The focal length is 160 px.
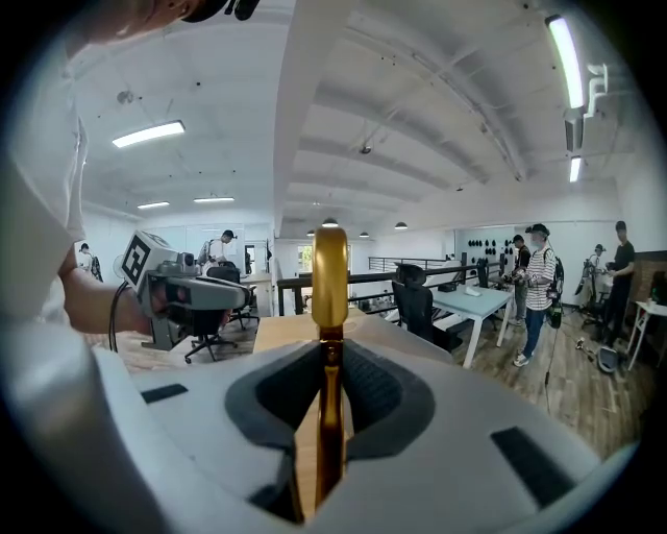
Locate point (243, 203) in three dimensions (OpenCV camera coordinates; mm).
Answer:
(-3140, -2123, 4870)

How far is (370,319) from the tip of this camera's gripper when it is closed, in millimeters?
541

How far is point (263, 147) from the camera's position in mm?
2933

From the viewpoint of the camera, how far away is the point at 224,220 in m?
4.82

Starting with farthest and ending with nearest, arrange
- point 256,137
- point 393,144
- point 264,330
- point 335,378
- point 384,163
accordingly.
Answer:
point 384,163, point 393,144, point 256,137, point 264,330, point 335,378

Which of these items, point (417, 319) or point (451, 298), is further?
point (451, 298)

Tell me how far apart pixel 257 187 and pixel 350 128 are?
369.4 centimetres

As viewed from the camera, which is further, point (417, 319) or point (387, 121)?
point (387, 121)

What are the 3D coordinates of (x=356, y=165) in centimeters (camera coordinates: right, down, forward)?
(64.9, -272.7, 388.2)

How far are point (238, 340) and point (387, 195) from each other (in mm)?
5991

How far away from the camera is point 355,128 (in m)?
2.53

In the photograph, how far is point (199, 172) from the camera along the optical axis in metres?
3.30

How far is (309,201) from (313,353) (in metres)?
6.26

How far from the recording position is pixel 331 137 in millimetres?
2819

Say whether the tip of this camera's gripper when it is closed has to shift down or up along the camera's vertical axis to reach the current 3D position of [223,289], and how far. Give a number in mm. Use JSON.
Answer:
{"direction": "up", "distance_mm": 23}

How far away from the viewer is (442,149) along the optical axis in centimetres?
263.6

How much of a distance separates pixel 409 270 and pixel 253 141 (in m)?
3.87

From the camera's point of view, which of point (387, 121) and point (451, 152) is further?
point (451, 152)

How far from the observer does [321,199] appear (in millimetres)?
5765

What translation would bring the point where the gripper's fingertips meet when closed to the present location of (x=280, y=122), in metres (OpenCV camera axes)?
(-0.355, -1.035, 0.731)

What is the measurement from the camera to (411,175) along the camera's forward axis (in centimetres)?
409.5

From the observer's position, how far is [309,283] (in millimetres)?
1358

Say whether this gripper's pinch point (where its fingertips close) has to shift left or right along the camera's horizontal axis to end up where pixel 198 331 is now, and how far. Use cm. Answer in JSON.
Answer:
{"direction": "left", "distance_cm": 19.6}

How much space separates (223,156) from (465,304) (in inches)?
208.24

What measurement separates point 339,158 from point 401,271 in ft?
12.01

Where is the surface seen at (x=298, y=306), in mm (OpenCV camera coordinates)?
(-308, 368, 1353)

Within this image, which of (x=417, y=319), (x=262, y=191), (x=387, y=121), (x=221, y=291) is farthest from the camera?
(x=262, y=191)
